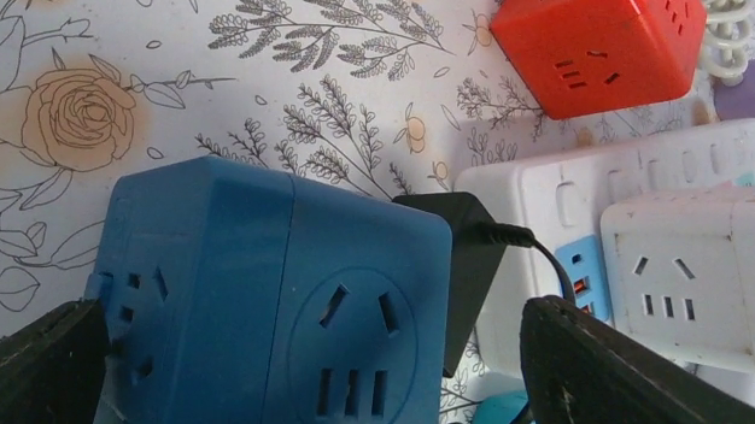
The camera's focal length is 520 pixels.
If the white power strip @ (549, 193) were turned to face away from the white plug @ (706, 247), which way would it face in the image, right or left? Left
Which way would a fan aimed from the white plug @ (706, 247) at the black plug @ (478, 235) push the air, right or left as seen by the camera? Left
